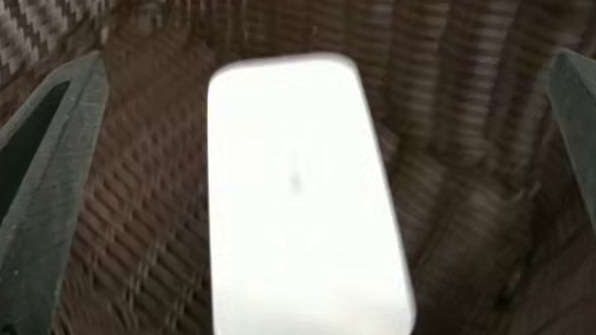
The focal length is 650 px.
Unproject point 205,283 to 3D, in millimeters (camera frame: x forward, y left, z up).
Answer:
(244, 35, -43)

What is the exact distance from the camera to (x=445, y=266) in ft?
0.812

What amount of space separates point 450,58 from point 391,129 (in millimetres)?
47

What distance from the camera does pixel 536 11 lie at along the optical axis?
21.7 cm

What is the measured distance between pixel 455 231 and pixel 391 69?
7.1 centimetres

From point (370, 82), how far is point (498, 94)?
0.184 ft

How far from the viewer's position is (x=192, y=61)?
0.318 metres

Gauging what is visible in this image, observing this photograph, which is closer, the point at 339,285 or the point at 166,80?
the point at 339,285

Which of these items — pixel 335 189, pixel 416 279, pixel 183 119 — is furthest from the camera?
pixel 183 119

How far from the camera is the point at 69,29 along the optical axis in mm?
316

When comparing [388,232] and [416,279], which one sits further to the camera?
[416,279]

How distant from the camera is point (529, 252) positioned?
0.814ft

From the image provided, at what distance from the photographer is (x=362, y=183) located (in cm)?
22.4

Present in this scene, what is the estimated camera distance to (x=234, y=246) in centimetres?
21.2

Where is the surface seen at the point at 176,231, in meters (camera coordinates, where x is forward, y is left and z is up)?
(0.259, 0.048, -0.025)

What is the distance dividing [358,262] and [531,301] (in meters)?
0.054

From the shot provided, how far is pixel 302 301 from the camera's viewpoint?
0.202 metres

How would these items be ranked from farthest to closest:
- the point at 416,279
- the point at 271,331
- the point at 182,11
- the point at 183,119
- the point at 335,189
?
1. the point at 182,11
2. the point at 183,119
3. the point at 416,279
4. the point at 335,189
5. the point at 271,331

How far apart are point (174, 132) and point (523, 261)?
154 mm

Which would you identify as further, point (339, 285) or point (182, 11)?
point (182, 11)

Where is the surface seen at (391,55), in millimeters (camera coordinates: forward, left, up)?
(267, -39, 47)

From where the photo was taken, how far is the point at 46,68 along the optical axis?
1.017ft

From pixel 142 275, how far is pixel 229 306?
0.057 m
